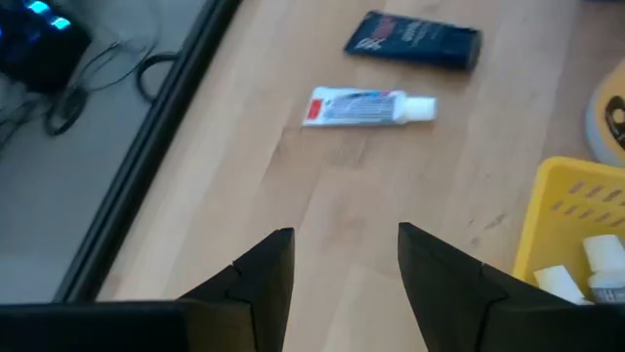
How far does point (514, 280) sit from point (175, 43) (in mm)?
1917

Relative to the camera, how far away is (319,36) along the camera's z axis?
0.294 m

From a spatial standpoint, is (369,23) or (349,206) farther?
(369,23)

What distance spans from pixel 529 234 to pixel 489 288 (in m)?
0.100

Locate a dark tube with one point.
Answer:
[413,43]

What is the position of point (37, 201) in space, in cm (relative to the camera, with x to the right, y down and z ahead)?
(-147.1, 11.8, 165.7)

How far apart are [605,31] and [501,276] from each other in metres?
0.247

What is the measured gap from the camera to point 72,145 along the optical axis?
5.604 ft

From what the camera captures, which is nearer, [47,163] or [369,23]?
[369,23]

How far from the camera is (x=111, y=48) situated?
72.75 inches

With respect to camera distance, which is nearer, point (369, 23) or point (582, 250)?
point (582, 250)

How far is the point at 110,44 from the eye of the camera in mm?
1826

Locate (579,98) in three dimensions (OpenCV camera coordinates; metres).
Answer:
(0.175, -0.054, 0.206)

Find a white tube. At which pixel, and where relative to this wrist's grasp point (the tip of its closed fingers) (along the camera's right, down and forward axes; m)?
(366,108), offset (0.028, -0.072, 0.126)

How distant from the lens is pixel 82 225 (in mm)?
1501

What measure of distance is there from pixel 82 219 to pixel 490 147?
1805 mm

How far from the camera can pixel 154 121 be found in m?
0.304

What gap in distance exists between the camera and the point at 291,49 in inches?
11.79

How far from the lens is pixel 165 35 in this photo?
169.4 centimetres
